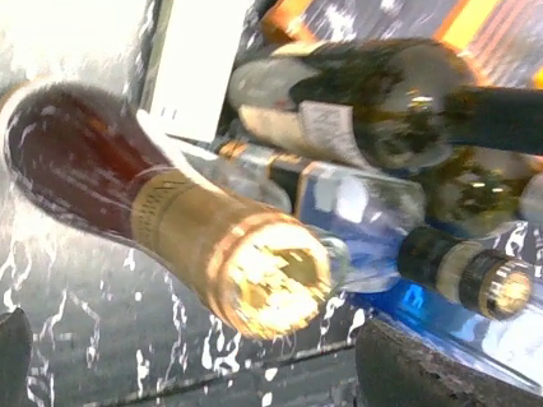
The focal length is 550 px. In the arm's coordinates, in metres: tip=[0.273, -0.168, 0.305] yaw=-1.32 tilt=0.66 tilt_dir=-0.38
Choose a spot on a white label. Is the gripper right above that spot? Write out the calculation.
White label: at (325, 118)
Where the gripper would land: (25, 148)
Gap right in the picture ~ 0.145 m
Gap up in the picture ~ 0.032 m
Picture right, in the arm's axes = (cos(yaw), sin(yaw)) = (cos(-1.32), sin(-1.32)) = (0.248, -0.969)
Picture up, in the arm's axes = (-sin(yaw), cos(yaw)) = (0.969, 0.248)
Move = gap right * picture right + gap up * picture up = 0.145 * (0.248, -0.969) + 0.032 * (0.969, 0.248) = (0.067, -0.133) m
Target = tip + move = (0.273, -0.168) + (0.067, -0.133) = (0.340, -0.301) m
Distance to move = sqrt(0.067**2 + (-0.133)**2) = 0.149 m
Lined up (within 0.02 m)? 0.149 >= 0.02, so no
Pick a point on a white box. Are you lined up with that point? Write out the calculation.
White box: at (205, 0)
Where the gripper would land: (25, 148)
Gap right in the picture ~ 0.128 m
Gap up in the picture ~ 0.100 m
Picture right, in the arm's axes = (cos(yaw), sin(yaw)) = (cos(-1.32), sin(-1.32)) = (0.248, -0.969)
Picture up, in the arm's axes = (-sin(yaw), cos(yaw)) = (0.969, 0.248)
Move = gap right * picture right + gap up * picture up = 0.128 * (0.248, -0.969) + 0.100 * (0.969, 0.248) = (0.129, -0.099) m
Target = tip + move = (0.273, -0.168) + (0.129, -0.099) = (0.402, -0.267) m
Distance to move = sqrt(0.129**2 + (-0.099)**2) = 0.163 m
Lined up (within 0.02 m)? 0.163 >= 0.02, so no
